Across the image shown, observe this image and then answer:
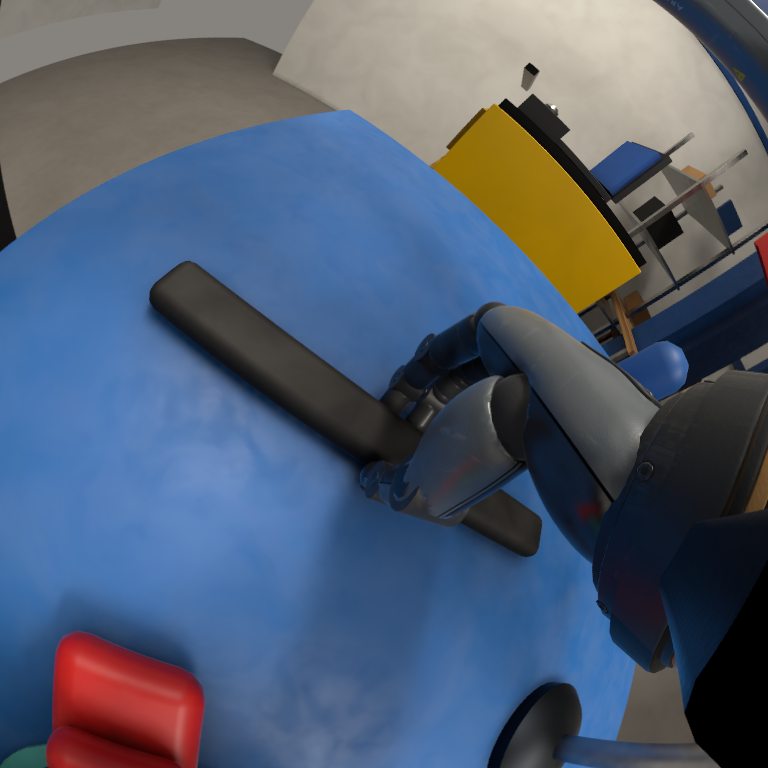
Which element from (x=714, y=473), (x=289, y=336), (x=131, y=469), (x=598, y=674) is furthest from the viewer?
(x=598, y=674)

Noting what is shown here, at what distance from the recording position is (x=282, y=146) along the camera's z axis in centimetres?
26.5

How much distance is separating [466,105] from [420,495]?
292.6 cm

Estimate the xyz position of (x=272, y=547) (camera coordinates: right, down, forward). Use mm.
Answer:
(-51, 75, 135)

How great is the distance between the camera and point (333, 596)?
13.9cm

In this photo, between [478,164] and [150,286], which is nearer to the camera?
[150,286]

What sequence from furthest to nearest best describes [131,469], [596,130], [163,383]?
1. [596,130]
2. [163,383]
3. [131,469]

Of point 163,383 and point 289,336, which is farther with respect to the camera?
point 289,336

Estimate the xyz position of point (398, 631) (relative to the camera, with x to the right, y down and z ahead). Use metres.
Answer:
(0.008, 0.134, 0.146)

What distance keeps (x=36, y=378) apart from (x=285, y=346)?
0.133 meters

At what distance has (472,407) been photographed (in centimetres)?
8.8

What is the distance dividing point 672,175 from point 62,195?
126.02 inches

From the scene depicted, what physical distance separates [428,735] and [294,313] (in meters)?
0.277

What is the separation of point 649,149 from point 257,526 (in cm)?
124.7

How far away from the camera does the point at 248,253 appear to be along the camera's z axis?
0.194 metres

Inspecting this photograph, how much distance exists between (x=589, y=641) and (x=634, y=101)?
10.117 ft

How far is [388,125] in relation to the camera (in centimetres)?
223.7

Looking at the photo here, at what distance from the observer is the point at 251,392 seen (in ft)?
0.529

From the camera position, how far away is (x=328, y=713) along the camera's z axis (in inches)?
4.17

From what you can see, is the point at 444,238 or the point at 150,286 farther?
the point at 444,238

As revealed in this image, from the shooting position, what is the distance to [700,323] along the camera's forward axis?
1156 millimetres

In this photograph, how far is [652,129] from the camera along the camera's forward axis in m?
1.407

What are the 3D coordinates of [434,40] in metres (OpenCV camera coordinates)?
(0.384, -2.615, 1.555)
